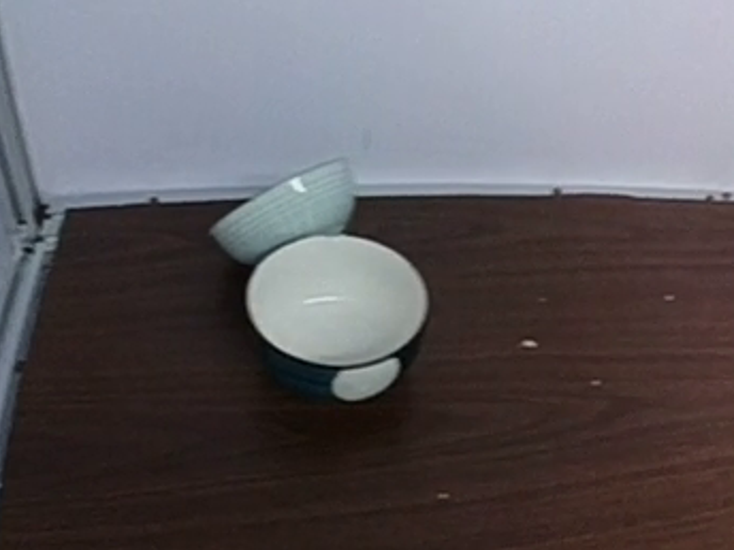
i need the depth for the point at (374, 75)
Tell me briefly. 58.0 centimetres or so.
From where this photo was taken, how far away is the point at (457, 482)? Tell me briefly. Approximately 41.7 centimetres.
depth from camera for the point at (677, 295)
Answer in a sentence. I'd say 55.1 centimetres.
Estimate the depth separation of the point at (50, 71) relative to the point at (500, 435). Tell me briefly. Looks like 9.6 centimetres.
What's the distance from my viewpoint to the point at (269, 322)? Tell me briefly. Close to 42.9 centimetres.
